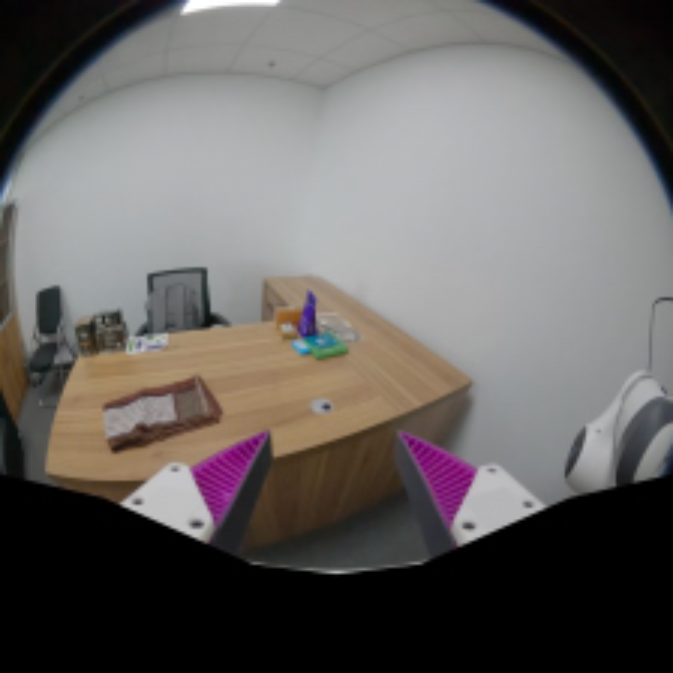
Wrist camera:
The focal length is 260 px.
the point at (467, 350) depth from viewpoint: 43.8 inches
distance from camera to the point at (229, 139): 58.6 inches
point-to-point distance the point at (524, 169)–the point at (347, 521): 71.8 inches
